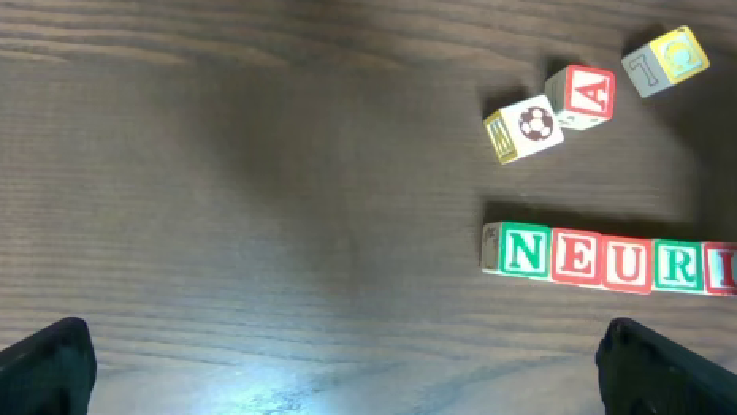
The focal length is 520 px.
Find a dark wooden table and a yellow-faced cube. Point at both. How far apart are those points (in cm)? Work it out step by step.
Dark wooden table: at (148, 119), depth ≈ 31.5 cm
Yellow-faced cube: at (666, 60), depth ≈ 31.2 cm
Offset across the image ≈ 31.9 cm
Depth offset = 31.5 − 31.2 = 0.3 cm
Straight-line distance = √(offset across the image² + depth offset²) = √(31.9² + 0.3²) = 31.9 cm
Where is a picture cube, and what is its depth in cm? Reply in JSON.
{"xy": [523, 132], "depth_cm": 29.8}
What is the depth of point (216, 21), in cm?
32.9
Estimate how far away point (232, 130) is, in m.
0.32
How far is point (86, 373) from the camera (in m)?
0.10
